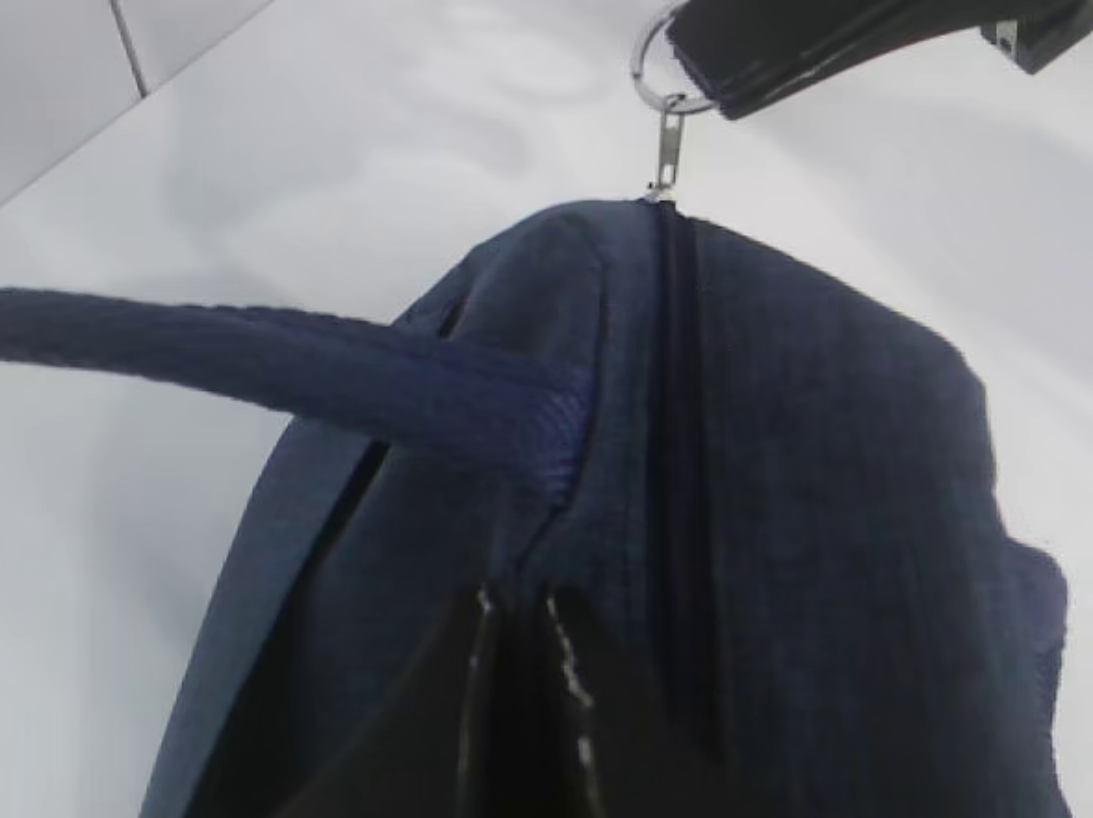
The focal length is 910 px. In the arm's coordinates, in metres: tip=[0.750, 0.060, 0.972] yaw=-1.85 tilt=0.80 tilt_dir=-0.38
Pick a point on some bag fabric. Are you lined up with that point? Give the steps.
Bag fabric: pixel (728, 449)
Spot straight below the gripper: (516, 655)
Gap right in the picture ≈ 0.031 m
Gap up in the picture ≈ 0.031 m
Picture right, in the arm's axes = (cos(yaw), sin(yaw)) = (cos(-1.85), sin(-1.85)) = (-0.276, -0.961)
Picture up, in the arm's axes = (-sin(yaw), cos(yaw)) = (0.961, -0.276)
Move = gap right × picture right + gap up × picture up = 0.031 × (-0.276, -0.961) + 0.031 × (0.961, -0.276) = (0.021, -0.038) m
Target = tip + move = (0.750, 0.060) + (0.021, -0.038) = (0.771, 0.022) m
Distance to move = √(0.021² + (-0.038)²) = 0.043 m
Lined up (within 0.02 m)? 0.043 ≥ 0.02, so no
